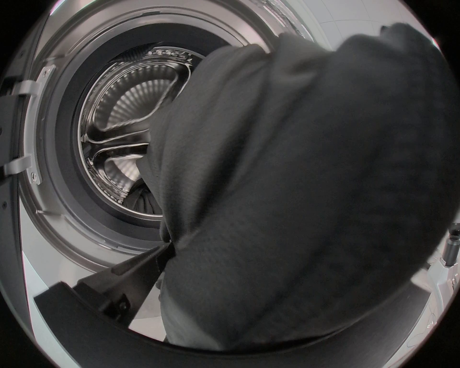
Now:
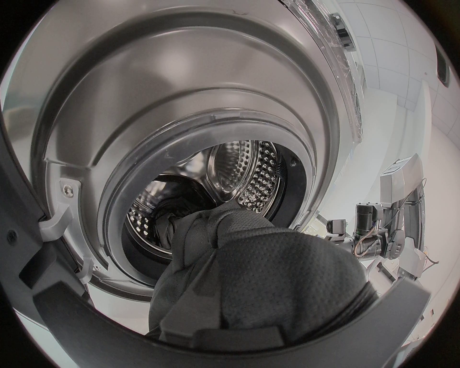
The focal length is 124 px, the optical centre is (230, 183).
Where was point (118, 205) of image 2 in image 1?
moved
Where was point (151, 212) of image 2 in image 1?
[125, 193]
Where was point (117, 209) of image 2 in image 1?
moved
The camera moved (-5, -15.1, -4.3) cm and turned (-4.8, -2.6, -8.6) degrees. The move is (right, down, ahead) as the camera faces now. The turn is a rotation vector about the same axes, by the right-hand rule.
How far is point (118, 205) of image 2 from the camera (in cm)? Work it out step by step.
Match in image 1: it moved, so can't triangulate
Depth by eye ≈ 7.1 cm
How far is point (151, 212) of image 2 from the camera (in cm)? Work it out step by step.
Match in image 1: (125, 193)
Lens distortion: too large to triangulate
Depth by eye ≈ 39.8 cm
